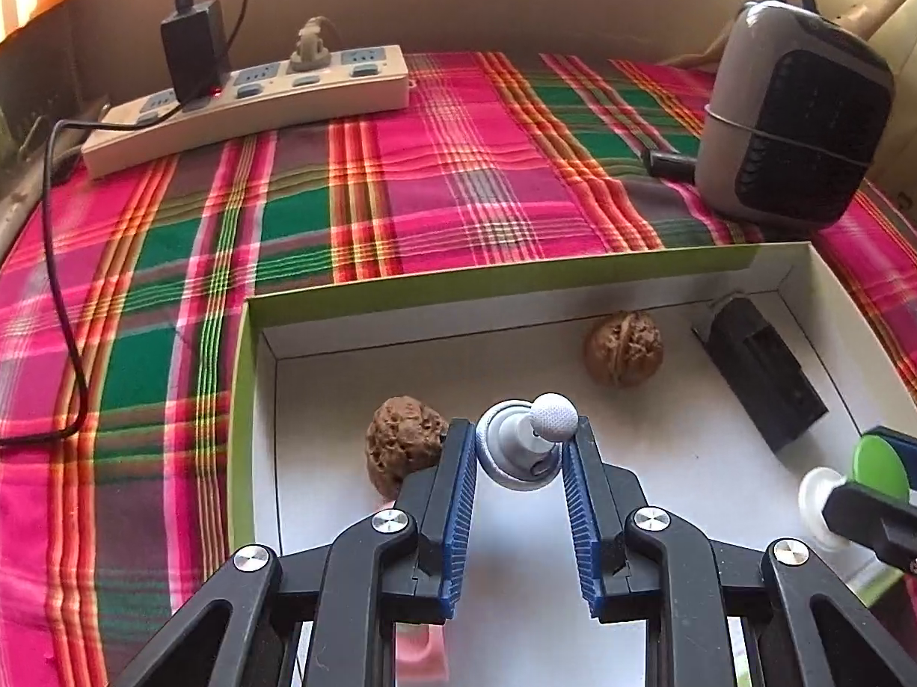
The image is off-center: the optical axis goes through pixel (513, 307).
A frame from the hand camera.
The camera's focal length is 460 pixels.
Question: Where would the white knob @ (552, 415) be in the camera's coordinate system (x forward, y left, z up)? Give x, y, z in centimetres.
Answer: (10.4, -0.8, -2.3)

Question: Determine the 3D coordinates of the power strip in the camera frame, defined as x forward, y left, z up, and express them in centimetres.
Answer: (26.0, 10.1, 15.2)

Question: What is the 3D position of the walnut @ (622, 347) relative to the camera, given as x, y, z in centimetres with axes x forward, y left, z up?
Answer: (15.0, -3.5, -1.1)

